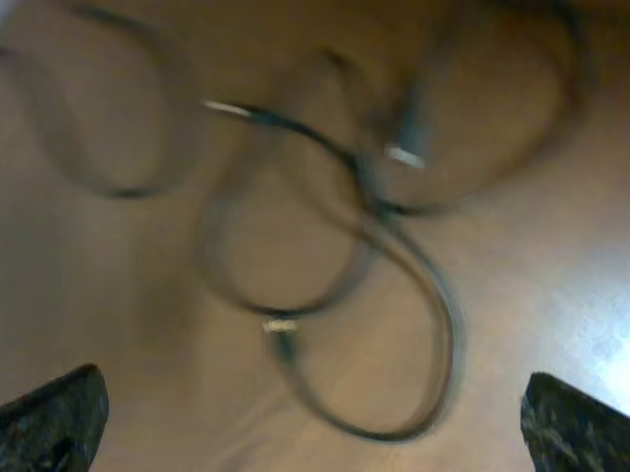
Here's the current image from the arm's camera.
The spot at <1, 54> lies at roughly 37.4 centimeters from the camera.
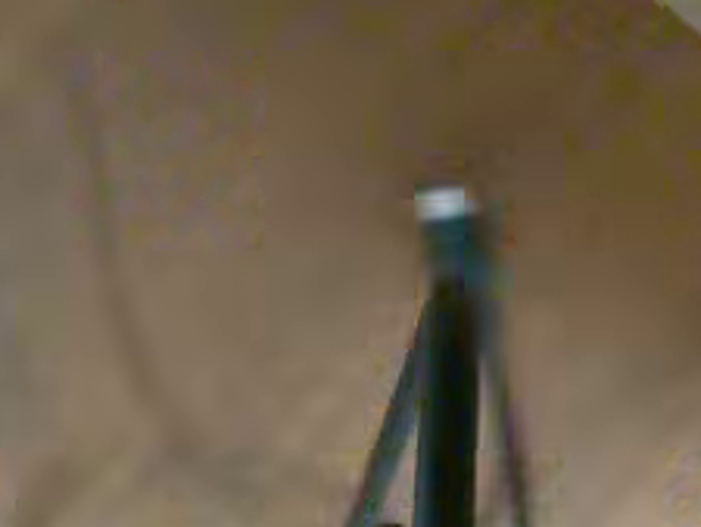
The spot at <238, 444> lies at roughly 37.0 centimeters from the camera.
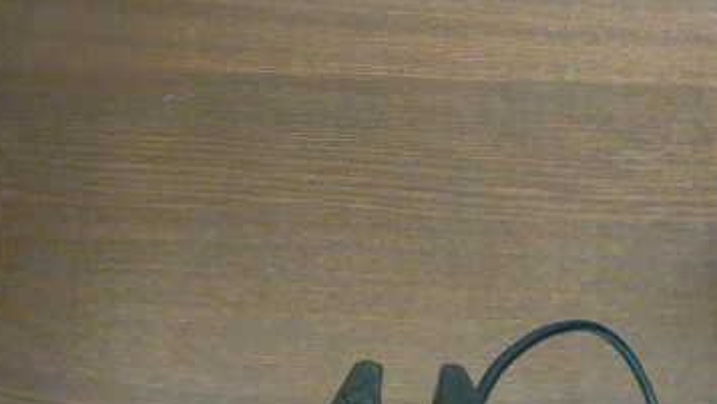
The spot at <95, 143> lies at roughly 51.5 centimeters from the camera.
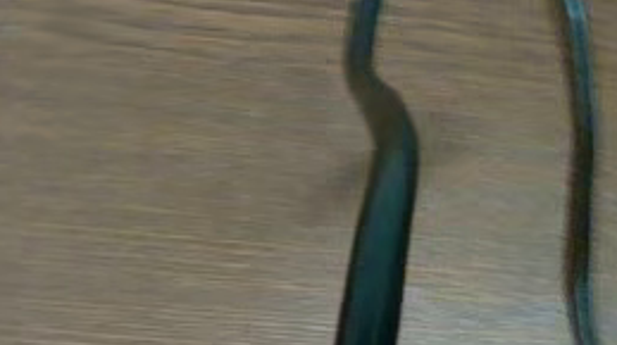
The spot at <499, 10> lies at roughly 27.2 centimeters from the camera.
